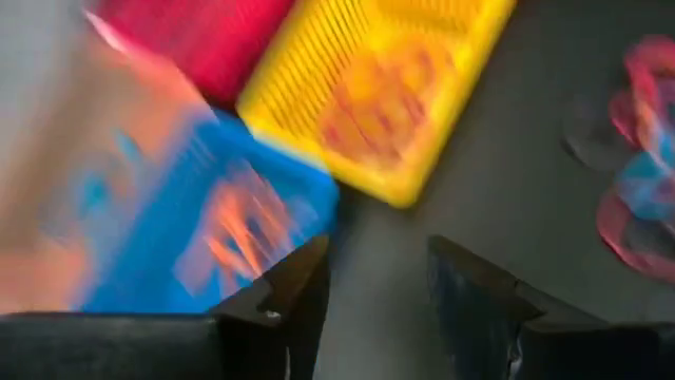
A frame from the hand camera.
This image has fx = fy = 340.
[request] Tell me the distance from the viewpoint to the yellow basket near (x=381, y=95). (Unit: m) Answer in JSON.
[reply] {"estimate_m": 0.26}
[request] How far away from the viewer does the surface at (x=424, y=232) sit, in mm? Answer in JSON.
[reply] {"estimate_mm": 230}
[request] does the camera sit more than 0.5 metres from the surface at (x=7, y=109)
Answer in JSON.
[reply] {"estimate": false}
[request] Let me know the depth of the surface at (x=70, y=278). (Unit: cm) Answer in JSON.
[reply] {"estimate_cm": 28}
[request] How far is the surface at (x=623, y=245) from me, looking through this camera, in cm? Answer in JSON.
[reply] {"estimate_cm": 20}
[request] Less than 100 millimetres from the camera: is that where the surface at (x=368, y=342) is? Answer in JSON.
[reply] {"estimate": false}
